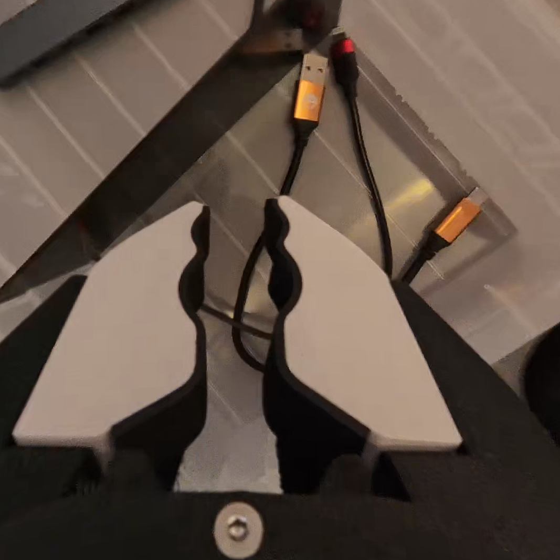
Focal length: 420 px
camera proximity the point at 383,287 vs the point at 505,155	the point at 383,287
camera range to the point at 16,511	55 millimetres
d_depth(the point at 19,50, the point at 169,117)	59 millimetres
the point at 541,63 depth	108 millimetres
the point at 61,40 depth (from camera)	196 millimetres
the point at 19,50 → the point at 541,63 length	235 millimetres
